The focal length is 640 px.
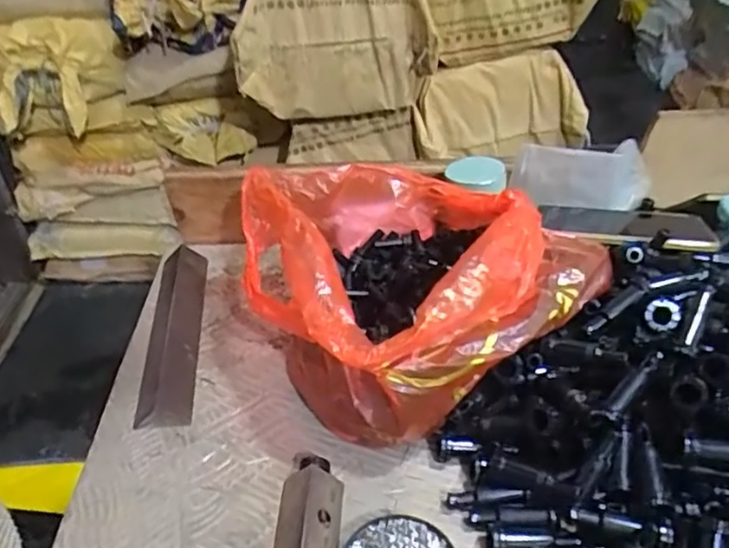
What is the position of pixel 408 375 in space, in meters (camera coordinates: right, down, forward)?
(0.032, 0.074, 0.471)

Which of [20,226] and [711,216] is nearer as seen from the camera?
[711,216]

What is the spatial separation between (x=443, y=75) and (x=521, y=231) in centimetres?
138.2

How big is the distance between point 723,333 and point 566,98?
118.8 cm

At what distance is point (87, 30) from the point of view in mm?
1870

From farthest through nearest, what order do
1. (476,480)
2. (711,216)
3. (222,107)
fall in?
(222,107) > (711,216) > (476,480)

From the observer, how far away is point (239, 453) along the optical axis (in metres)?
0.551

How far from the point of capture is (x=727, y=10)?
225.8 cm

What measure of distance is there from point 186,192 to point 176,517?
1.302 ft

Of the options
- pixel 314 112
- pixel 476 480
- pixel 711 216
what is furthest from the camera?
pixel 314 112

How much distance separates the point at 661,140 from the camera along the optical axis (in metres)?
0.673

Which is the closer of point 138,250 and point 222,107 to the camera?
point 222,107

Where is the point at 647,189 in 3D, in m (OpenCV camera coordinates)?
(0.315, -0.094, 0.714)

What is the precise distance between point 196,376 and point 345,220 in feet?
0.791

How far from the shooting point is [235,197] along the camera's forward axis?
76.4 centimetres

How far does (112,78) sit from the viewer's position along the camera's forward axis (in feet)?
6.391

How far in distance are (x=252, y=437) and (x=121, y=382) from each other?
0.496 ft

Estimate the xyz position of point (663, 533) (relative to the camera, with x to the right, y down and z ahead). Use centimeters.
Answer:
(20.5, 17.8, 43.9)

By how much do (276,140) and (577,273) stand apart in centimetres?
153.2

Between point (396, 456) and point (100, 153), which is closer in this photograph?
point (396, 456)

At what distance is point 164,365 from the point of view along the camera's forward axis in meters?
0.620

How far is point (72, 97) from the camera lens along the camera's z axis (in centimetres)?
181.9

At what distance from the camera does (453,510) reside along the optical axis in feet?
1.633
